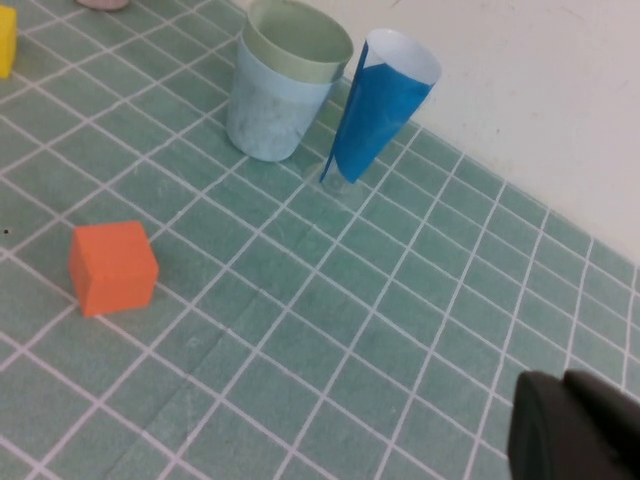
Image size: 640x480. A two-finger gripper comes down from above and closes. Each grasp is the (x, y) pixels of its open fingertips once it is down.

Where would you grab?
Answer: [[59, 237], [152, 329]]

